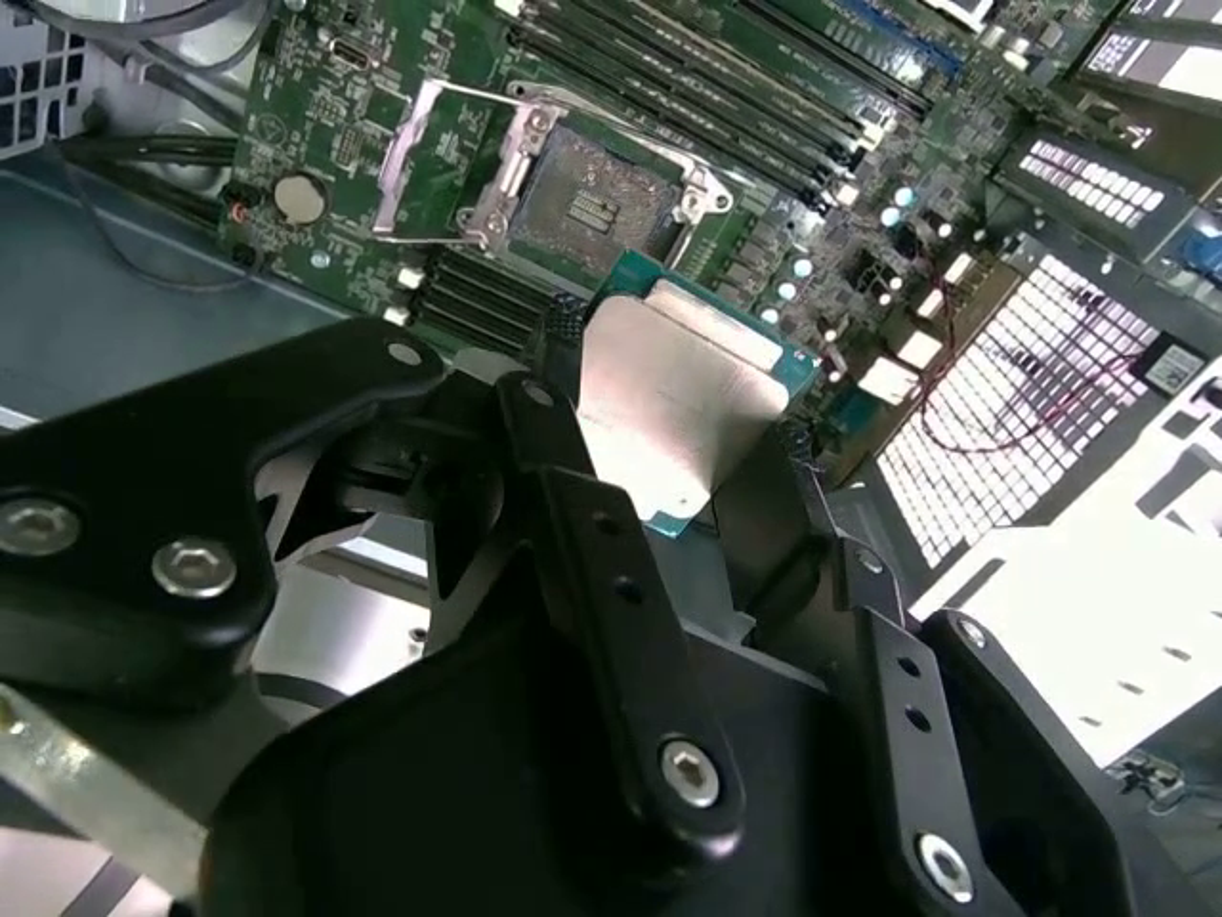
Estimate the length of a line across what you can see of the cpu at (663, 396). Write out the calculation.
True span ≈ 4.0 cm
Edge pixels: (580, 343), (745, 450)
Apparent span = √((745 − 580)² + (450 − 343)²) = 197 px
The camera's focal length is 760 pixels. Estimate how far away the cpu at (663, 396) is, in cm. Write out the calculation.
Depth = focal length × true span / apparent span = 760 × 4.0 / 197 = 15.4 cm
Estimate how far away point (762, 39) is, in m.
0.286
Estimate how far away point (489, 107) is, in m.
0.301
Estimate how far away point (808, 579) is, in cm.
12.1
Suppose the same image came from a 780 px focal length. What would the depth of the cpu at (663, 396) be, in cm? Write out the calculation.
Depth = focal length × true span / apparent span = 780 × 4.0 / 197 = 15.8 cm
